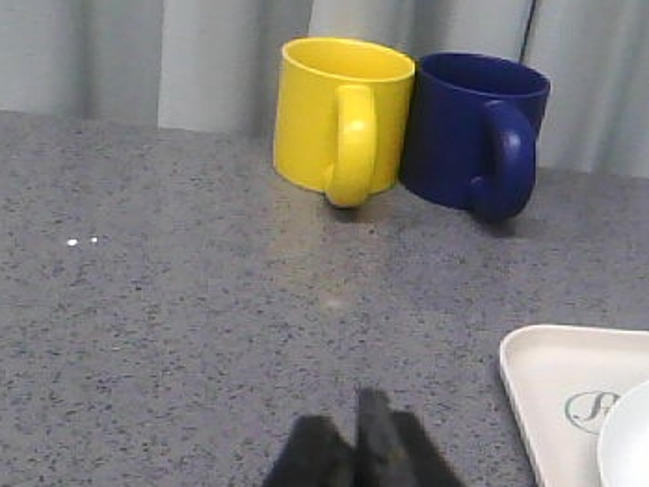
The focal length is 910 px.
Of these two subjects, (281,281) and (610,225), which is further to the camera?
(610,225)

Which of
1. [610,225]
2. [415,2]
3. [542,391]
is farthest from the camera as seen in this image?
[415,2]

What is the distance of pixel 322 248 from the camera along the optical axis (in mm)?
532

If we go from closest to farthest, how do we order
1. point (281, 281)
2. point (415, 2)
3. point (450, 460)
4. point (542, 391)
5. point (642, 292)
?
point (450, 460)
point (542, 391)
point (281, 281)
point (642, 292)
point (415, 2)

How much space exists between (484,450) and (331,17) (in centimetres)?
35.4

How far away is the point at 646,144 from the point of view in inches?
27.06

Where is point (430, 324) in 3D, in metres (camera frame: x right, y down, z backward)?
(0.055, 0.042, -0.470)

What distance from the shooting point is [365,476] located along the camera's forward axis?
4.25 inches

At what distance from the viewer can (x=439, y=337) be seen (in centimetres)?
46.0

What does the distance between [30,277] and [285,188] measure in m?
0.189

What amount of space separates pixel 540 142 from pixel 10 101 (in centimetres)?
38.7

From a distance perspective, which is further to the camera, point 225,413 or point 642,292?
point 642,292

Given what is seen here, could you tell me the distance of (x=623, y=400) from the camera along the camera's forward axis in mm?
396

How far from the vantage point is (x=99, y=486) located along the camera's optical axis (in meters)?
0.343

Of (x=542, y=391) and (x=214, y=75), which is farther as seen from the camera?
(x=214, y=75)

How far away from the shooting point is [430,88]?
0.584 meters

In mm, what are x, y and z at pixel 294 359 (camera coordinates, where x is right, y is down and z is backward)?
(-14, 55, -430)

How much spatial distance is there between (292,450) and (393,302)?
381 millimetres

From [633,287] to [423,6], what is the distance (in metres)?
0.251

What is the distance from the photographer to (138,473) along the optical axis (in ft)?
1.152

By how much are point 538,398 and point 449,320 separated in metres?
0.072

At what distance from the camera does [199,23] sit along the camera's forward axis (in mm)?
635

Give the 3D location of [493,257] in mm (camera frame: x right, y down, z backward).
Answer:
(102, 8, -545)
